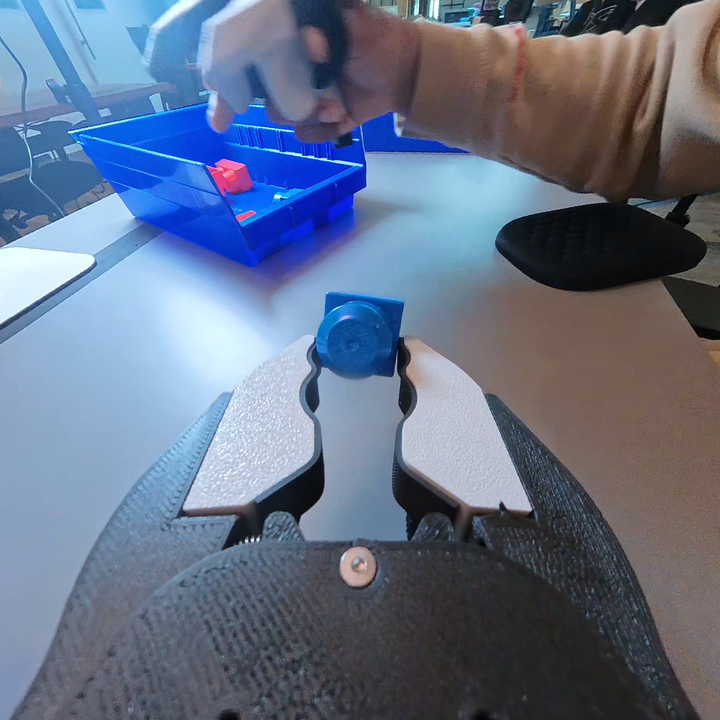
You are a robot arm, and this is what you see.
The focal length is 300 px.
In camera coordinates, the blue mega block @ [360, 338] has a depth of 10.4 centimetres.
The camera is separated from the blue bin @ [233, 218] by 28.1 centimetres.
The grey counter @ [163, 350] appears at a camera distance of 25.0 centimetres.
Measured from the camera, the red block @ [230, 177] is 46.3 centimetres away.
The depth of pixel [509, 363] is 22.3 centimetres.
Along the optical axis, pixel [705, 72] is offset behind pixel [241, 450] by 15.2 centimetres.
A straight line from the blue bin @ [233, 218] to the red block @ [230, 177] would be 24.8 centimetres long.
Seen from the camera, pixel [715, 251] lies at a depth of 154.4 centimetres.
